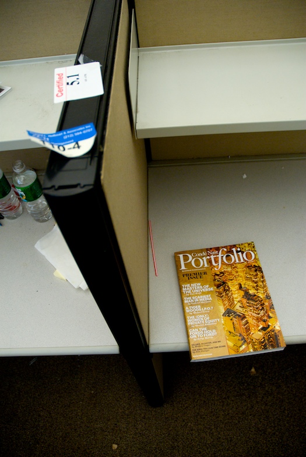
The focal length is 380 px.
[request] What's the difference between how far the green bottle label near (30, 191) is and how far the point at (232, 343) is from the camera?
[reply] 154 millimeters.
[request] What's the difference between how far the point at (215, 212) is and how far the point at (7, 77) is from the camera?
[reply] 166 millimeters.
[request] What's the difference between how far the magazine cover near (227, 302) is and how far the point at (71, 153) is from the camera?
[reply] 384 millimeters.
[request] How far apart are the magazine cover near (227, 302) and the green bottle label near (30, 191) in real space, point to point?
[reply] 576 millimeters.
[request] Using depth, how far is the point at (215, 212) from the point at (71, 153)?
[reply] 619 millimeters.
